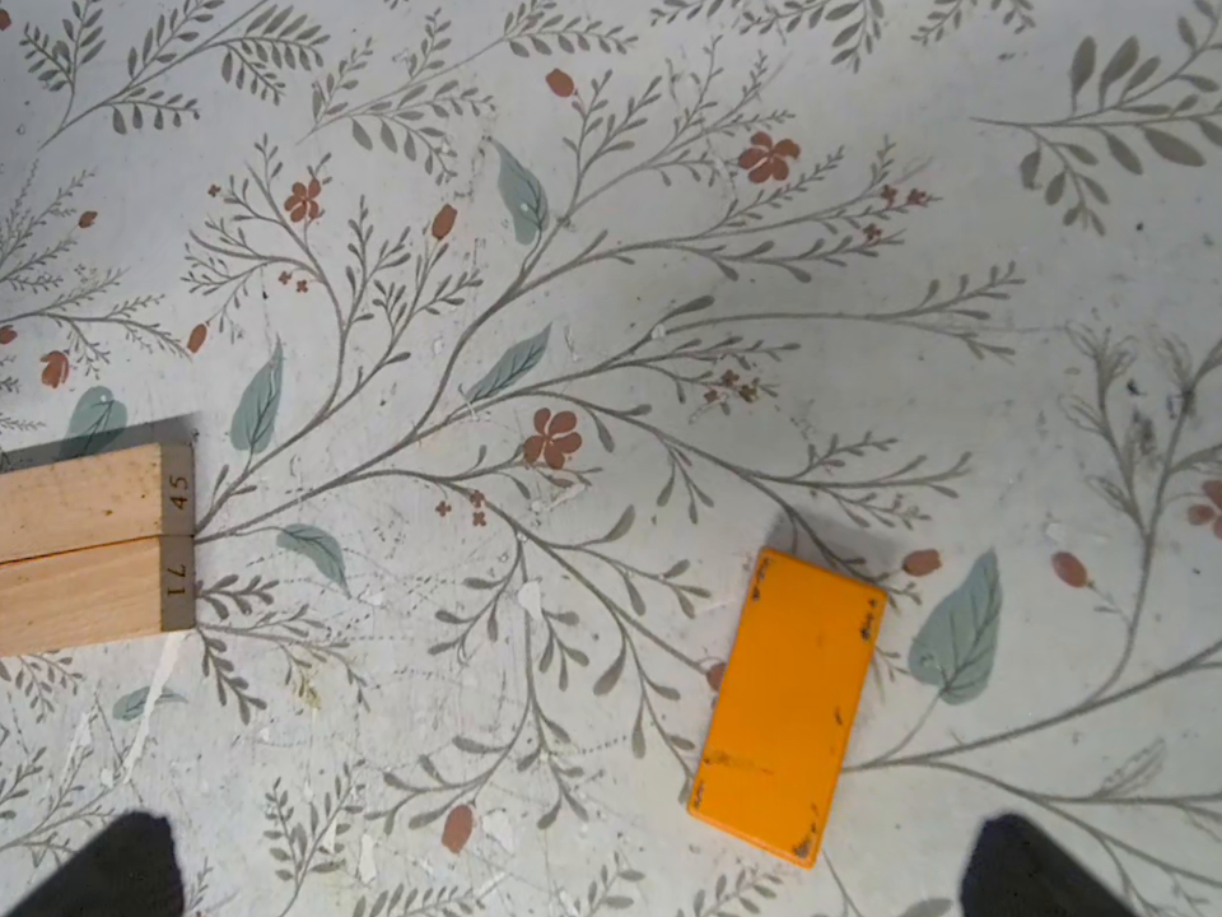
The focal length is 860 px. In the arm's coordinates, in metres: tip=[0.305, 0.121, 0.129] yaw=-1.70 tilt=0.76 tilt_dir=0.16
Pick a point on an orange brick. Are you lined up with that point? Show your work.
Orange brick: pixel (792, 706)
Spot straight below the gripper: (696, 725)
Gap right in the image ≈ 0.022 m
Gap up in the image ≈ 0.006 m
Image right, in the arm's axes = (cos(yaw), sin(yaw)) = (cos(-1.70), sin(-1.70)) = (-0.129, -0.992)
Image up, in the arm's axes = (-sin(yaw), cos(yaw)) = (0.992, -0.129)
Move = gap right × image right + gap up × image up = 0.022 × (-0.129, -0.992) + 0.006 × (0.992, -0.129) = (0.003, -0.023) m
New position = tip + move = (0.305, 0.121) + (0.003, -0.023) = (0.308, 0.098) m
Distance to move = √(0.003² + (-0.023)²) = 0.023 m
Lined up (within 0.02 m)? 0.023 ≥ 0.02, so no
